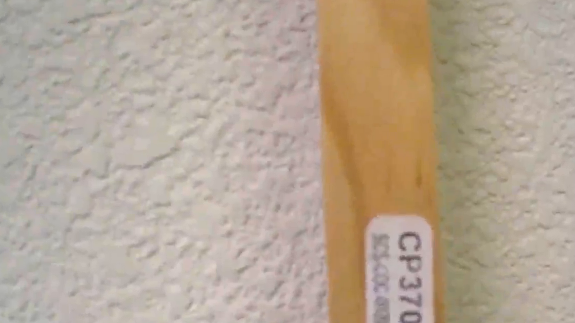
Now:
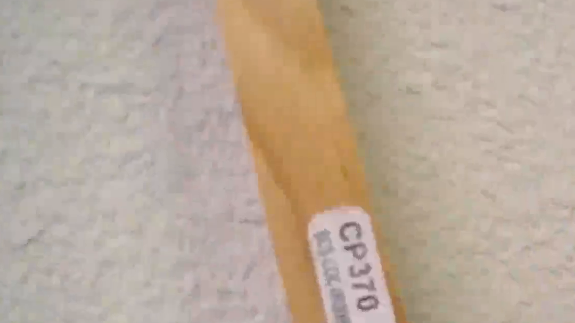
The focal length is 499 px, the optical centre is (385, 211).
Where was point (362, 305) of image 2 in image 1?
moved
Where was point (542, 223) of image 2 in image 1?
out of view
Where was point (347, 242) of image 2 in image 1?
moved
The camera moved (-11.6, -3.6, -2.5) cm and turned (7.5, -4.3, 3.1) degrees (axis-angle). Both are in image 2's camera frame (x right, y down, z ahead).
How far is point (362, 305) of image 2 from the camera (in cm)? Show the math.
Match in image 1: it moved, so can't triangulate
Depth ≈ 7.8 cm
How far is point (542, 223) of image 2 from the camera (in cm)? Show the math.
Match in image 1: out of view, so can't triangulate
Depth ≈ 13.5 cm
